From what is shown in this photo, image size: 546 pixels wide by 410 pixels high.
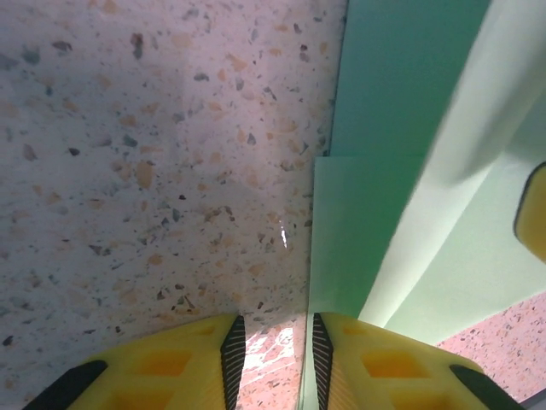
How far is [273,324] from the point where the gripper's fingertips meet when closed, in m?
0.005

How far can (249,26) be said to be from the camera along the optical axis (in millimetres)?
68

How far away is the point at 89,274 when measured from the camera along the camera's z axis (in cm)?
7.1

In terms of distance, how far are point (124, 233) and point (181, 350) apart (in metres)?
0.028

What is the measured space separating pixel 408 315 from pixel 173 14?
0.118 m

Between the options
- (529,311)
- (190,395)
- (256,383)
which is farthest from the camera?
(529,311)

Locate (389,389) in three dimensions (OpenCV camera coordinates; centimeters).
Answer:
(2.0, 3.1, 5.6)

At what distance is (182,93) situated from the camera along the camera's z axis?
0.067 meters

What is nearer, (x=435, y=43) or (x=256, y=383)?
(x=435, y=43)

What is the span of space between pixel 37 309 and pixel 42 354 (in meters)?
0.012

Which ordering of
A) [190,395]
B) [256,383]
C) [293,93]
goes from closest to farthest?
[190,395]
[293,93]
[256,383]

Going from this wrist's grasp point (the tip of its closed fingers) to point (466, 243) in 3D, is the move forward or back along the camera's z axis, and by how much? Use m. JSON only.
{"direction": "forward", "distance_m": 0.021}

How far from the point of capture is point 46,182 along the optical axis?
0.062m

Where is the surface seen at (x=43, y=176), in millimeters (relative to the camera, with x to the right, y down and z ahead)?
(-43, -5, 62)

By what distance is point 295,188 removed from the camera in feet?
0.281

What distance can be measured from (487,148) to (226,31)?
0.219ft

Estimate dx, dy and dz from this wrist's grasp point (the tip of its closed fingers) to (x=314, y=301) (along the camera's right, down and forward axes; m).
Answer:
(0.011, -0.005, 0.008)

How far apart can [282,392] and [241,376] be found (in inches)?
0.76

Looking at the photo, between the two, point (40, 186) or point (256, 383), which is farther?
point (256, 383)

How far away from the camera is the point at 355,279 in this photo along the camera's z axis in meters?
0.099

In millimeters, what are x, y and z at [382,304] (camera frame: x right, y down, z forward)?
(35, 31, 104)

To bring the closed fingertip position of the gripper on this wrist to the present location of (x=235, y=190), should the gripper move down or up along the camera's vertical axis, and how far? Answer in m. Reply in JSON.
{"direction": "up", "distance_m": 0.037}

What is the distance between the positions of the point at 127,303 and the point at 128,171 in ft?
0.103

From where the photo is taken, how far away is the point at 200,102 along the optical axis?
0.069 m

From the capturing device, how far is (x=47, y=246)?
0.066m

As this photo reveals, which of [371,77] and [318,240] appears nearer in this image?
[371,77]

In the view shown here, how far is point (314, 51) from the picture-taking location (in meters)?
0.076
